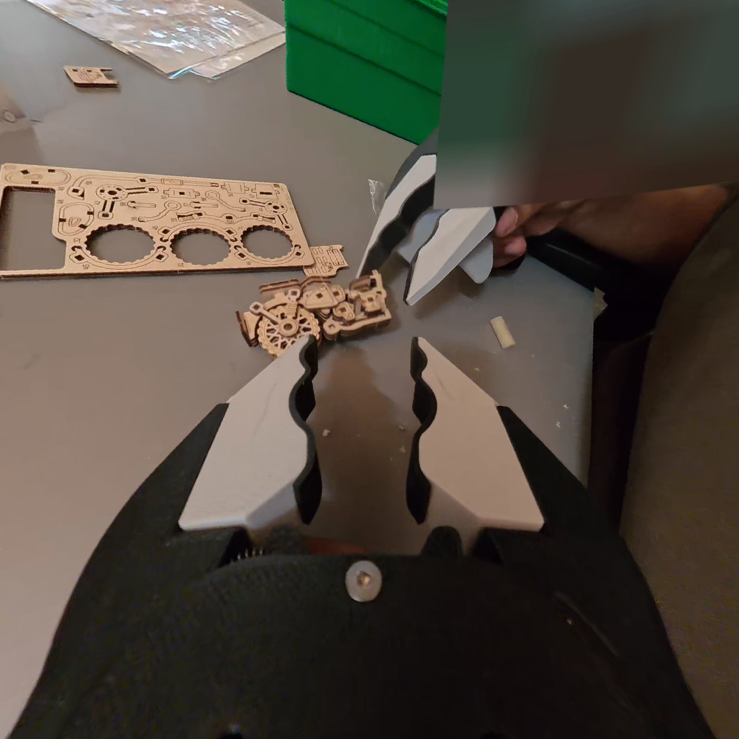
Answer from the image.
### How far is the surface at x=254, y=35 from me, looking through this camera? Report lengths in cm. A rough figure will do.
36 centimeters, roughly.

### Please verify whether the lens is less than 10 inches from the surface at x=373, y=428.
yes

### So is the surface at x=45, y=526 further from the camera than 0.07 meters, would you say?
yes

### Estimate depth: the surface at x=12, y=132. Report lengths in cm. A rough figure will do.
Maybe 20 centimeters.

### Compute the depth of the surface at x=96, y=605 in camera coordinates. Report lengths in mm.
Roughly 50 millimeters.

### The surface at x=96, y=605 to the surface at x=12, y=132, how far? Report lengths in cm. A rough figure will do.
I get 30 centimeters.

